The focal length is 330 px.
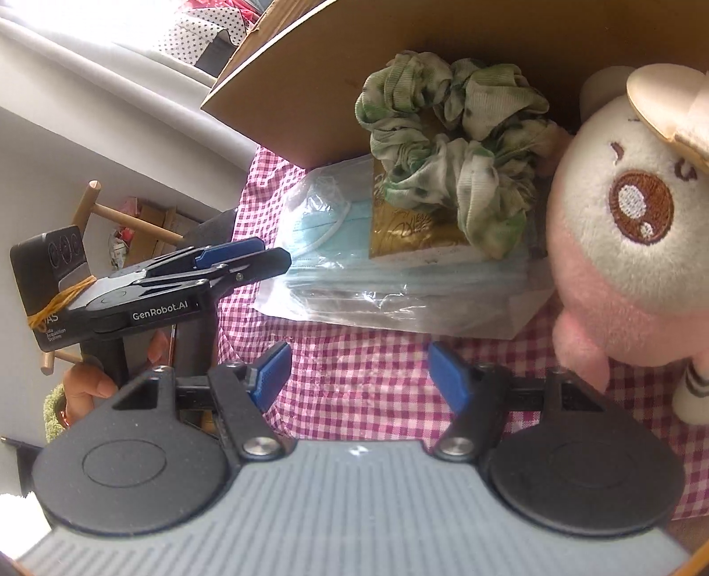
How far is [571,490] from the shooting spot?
0.043m

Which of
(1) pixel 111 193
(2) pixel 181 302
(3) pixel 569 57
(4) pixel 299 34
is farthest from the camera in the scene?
(1) pixel 111 193

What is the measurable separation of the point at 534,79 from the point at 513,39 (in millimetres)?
28

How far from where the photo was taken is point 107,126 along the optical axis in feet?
2.800

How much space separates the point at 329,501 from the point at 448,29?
6.43 inches

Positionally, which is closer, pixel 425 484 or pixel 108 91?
pixel 425 484

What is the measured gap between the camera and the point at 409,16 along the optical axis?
0.104 meters

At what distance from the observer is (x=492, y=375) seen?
0.095m

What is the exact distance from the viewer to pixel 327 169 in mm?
253

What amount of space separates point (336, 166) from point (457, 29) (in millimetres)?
154

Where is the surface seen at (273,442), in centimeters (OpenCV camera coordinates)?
(-1.7, 3.3, 6.4)

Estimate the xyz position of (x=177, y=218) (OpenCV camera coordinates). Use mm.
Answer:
(-785, -304, 1306)

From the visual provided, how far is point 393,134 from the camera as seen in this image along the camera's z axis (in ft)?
0.441

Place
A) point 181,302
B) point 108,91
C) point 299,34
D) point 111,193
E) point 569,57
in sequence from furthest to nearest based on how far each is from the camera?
point 111,193
point 108,91
point 181,302
point 299,34
point 569,57

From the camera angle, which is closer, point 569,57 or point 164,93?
point 569,57

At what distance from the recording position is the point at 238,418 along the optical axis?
72mm

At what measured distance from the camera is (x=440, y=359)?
123 mm

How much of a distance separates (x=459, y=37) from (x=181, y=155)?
4.264 ft

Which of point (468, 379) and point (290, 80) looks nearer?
point (468, 379)

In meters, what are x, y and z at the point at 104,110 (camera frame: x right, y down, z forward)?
(-0.921, -0.637, 0.826)

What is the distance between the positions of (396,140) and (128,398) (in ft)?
0.460

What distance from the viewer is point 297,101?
181 millimetres

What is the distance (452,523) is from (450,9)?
0.161m
